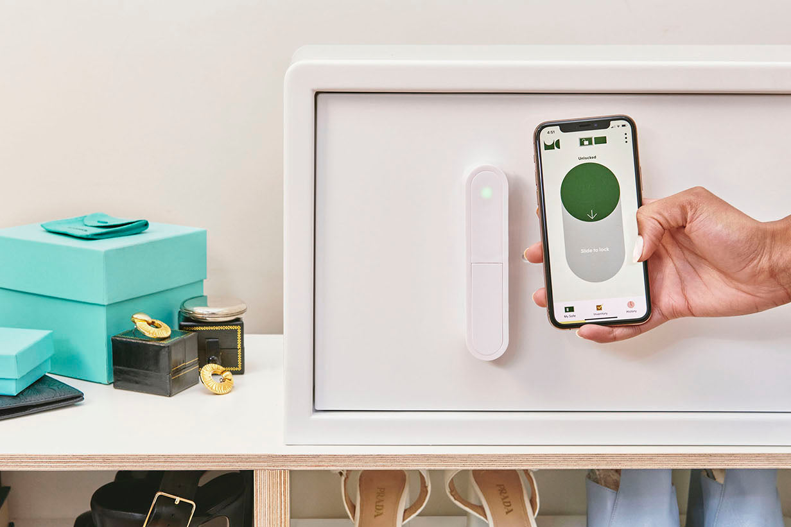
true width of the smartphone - 6.2cm
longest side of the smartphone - 13.6cm
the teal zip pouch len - 8.4cm
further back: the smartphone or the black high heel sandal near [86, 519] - the black high heel sandal
